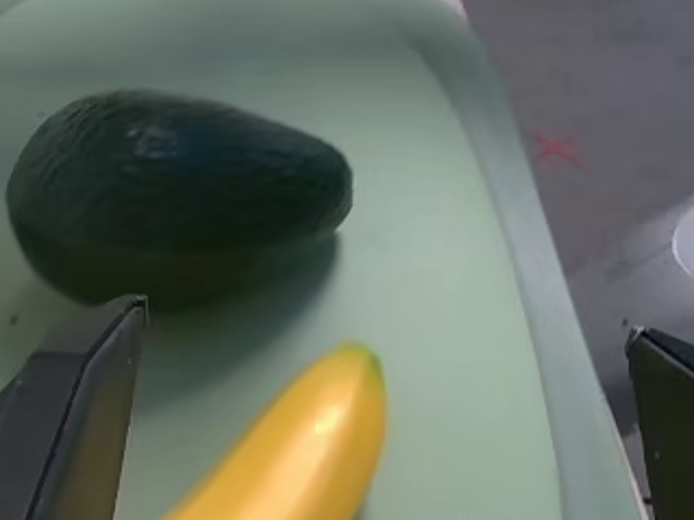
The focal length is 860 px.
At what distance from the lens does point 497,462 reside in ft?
0.70

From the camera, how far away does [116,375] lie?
10.7 centimetres

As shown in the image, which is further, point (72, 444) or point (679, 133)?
point (679, 133)

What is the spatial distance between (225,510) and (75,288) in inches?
2.59

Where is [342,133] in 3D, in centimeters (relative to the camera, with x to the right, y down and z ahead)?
(-0.2, -4.1, 28.3)

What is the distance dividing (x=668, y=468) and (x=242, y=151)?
0.12 metres

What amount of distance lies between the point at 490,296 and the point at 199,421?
0.09 m

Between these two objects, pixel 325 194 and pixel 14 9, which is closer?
pixel 325 194

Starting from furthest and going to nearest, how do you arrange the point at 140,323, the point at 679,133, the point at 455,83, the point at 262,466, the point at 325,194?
1. the point at 679,133
2. the point at 455,83
3. the point at 325,194
4. the point at 262,466
5. the point at 140,323

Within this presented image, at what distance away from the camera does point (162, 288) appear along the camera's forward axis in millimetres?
204

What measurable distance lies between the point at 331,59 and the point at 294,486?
0.17 meters

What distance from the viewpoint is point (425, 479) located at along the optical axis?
209mm

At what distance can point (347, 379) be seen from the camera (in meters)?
0.20

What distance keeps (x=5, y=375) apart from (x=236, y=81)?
132 mm

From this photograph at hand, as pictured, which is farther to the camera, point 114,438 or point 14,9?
point 14,9

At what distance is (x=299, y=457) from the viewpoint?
0.18 metres

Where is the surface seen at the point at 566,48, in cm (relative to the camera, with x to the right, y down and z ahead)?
(38.0, -36.5, 152.4)

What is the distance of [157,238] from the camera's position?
0.19 meters

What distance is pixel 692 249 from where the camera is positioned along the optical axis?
1.516 ft

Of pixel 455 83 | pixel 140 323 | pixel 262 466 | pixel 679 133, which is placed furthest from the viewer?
pixel 679 133

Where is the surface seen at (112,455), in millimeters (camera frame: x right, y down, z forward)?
(-30, 25, 106)

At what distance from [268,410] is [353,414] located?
20mm

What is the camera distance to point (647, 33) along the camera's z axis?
1.57 m
